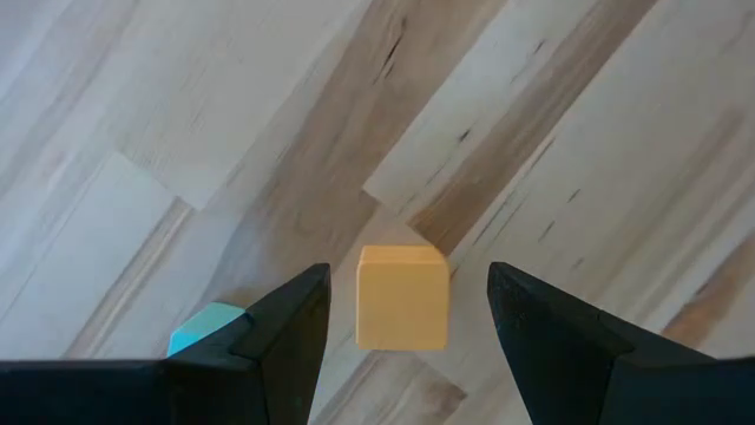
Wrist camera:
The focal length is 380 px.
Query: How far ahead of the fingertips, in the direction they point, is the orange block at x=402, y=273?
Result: Projected onto the approach axis, the distance from the fingertips to the orange block at x=402, y=273 comes to 1.1 cm.
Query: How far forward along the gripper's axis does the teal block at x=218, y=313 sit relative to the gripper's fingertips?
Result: The approach depth from the fingertips to the teal block at x=218, y=313 is about 2.7 cm.
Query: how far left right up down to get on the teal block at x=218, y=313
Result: To face the teal block at x=218, y=313 head-on, the hand should translate 7.2 cm left and 3.0 cm down.
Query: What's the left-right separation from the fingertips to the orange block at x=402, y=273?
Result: I need to move sideways to line up with the orange block at x=402, y=273, and the move is 0.3 cm left.
